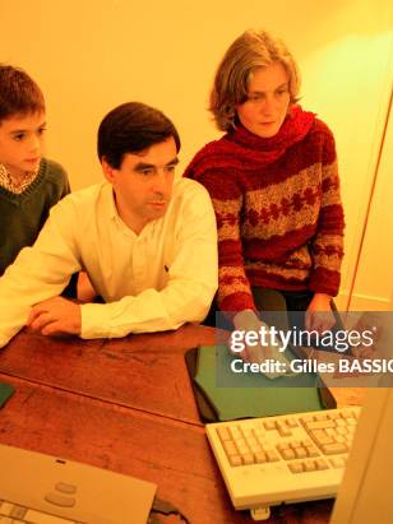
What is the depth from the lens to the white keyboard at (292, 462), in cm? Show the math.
Edge pixels: (205, 431), (360, 411)
Actual size across the view ≈ 23.3 cm
Apparent size = √((360 - 205)² + (431 - 411)²) = 156 px
Focal length ≈ 410 px
Depth = focal length × actual size / apparent size = 410 × 23.3 / 156 = 61.2 cm
